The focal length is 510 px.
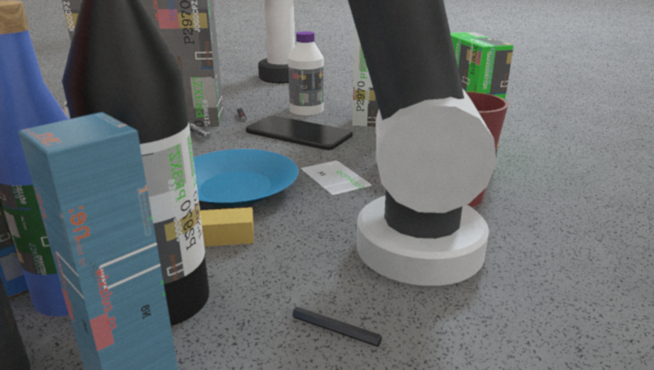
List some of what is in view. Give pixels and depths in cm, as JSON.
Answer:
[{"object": "bottle", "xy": [305, 76], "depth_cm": 83.0}, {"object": "plate", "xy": [241, 176], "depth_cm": 63.2}, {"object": "card", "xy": [335, 177], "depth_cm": 63.6}]

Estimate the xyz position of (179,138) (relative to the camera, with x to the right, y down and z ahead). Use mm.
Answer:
(-101, -32, 350)

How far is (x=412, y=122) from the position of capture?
15.12 inches

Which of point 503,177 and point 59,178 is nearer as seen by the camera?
point 59,178

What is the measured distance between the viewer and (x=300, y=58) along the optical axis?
32.30 inches

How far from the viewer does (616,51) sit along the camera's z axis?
1332 millimetres

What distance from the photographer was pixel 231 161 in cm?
65.2

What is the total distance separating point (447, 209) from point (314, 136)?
0.363 meters

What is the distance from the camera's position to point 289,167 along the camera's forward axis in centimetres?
62.0

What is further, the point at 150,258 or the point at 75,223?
the point at 150,258

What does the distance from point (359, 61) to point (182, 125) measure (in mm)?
461

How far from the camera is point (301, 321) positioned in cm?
40.1

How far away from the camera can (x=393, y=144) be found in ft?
1.290

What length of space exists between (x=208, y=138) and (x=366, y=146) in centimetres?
23.0

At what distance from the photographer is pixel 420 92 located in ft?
1.274

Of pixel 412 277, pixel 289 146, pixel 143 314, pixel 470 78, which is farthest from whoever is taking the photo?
pixel 289 146

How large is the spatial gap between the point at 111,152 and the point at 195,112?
56.6 centimetres

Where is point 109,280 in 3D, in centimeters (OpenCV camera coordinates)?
(-11.4, 5.0, 26.9)
